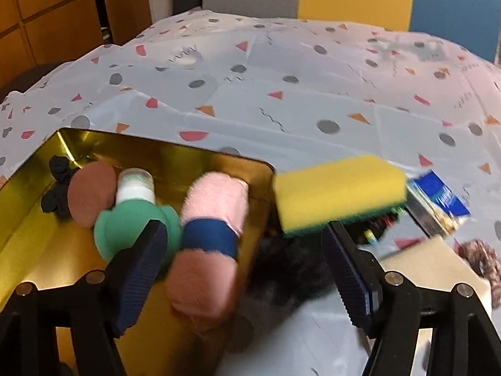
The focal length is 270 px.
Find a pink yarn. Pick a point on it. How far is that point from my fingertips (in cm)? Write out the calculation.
Where the fingertips would meet: at (245, 226), depth ≈ 12.9 cm
Pink yarn: at (218, 195), depth ≈ 21.2 cm
Ahead = object depth - fingertip depth = 21.2 - 12.9 = 8.3 cm
Right of the fingertips ≈ -2.1 cm
Down from the fingertips ≈ -0.3 cm
Total distance = √(ahead² + right² + down²) = √(8.3² + (-2.1)² + (-0.3)²) = 8.6 cm
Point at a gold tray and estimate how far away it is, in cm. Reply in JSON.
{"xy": [61, 255], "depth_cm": 20.5}
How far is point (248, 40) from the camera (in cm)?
53.6
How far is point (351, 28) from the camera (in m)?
0.720
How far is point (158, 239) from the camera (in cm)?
10.4
